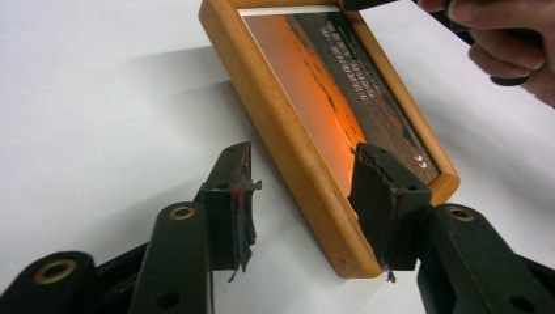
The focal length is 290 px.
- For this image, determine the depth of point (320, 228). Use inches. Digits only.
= 5.6
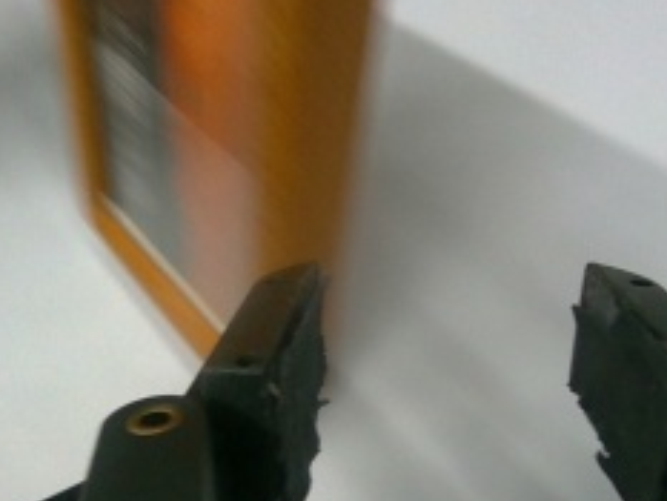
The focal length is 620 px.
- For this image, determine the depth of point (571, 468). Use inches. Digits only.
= 6.2
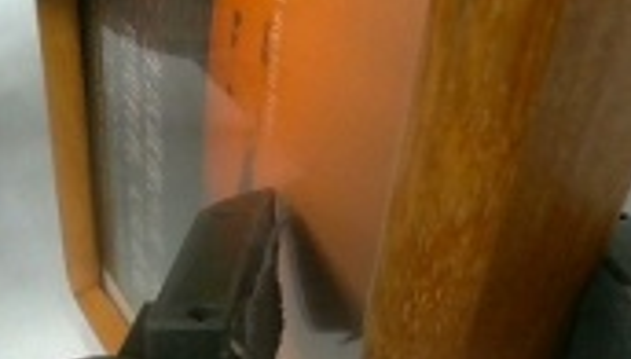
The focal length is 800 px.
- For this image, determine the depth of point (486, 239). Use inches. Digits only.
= 2.6
